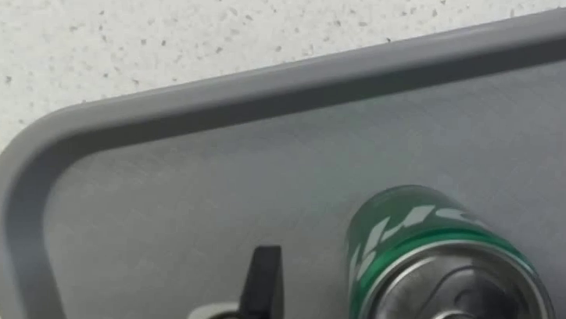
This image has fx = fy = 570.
Quick one: depth of the green can at (449, 310) (inches)? Reply in plain English. Relative to the camera, the green can at (449, 310) sits at a depth of 6.1 inches.
Quick one: depth of point (245, 290) (inches)? Reply in plain English. Relative to the camera, point (245, 290) sits at a depth of 5.1 inches.
Quick one: depth of point (34, 168) (inches)? Reply in plain English. Relative to the camera, point (34, 168) sits at a depth of 10.3 inches.
Quick one: depth of point (107, 139) (inches)? Reply in plain English. Relative to the camera, point (107, 139) sits at a depth of 10.4 inches.
Quick one: depth of point (423, 5) (inches)? Reply in plain English. Relative to the camera, point (423, 5) sits at a depth of 9.8 inches.
Quick one: depth of point (398, 195) (inches)? Reply in plain English. Relative to the camera, point (398, 195) sits at a depth of 9.2 inches.
Estimate the camera's range to point (297, 15). Use inches. Reply in plain English. The camera sees point (297, 15) at a depth of 10.0 inches.
